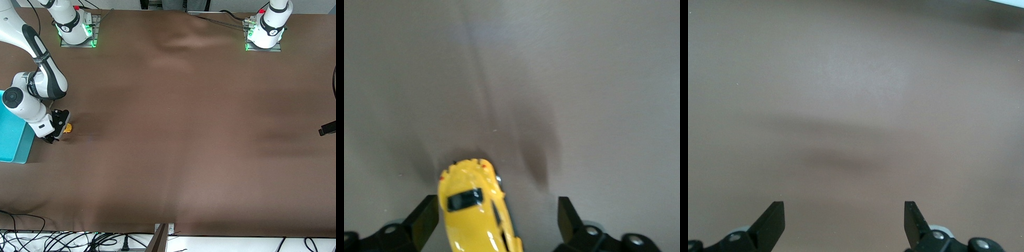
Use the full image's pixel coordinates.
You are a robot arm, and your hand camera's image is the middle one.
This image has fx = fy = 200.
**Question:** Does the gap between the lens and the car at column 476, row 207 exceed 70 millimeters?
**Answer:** yes

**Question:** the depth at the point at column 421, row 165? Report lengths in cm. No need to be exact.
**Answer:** around 16 centimeters

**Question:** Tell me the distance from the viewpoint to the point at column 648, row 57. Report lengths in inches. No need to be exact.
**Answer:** around 6 inches

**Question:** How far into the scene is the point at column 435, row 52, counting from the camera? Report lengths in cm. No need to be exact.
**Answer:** around 15 centimeters

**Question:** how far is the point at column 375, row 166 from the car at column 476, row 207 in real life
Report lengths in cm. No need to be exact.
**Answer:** around 9 centimeters

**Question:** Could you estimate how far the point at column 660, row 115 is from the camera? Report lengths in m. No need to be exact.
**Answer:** around 0.16 meters

